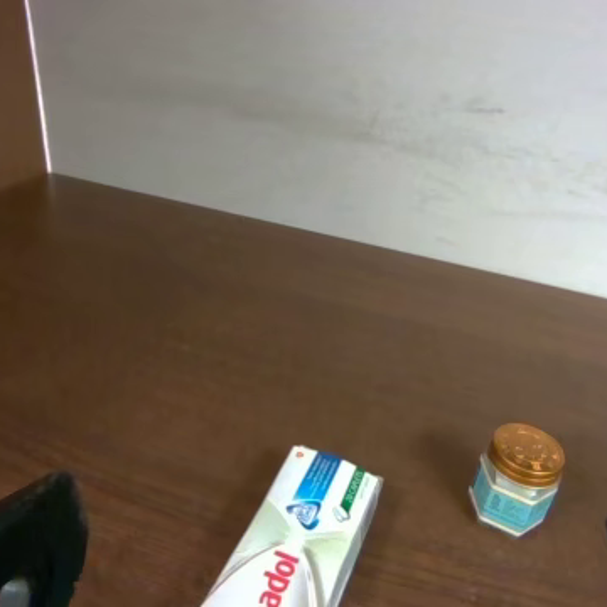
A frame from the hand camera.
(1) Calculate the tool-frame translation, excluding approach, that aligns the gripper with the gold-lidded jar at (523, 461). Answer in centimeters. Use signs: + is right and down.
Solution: [9.0, 12.9]
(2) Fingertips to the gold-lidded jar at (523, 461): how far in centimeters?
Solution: 21.8
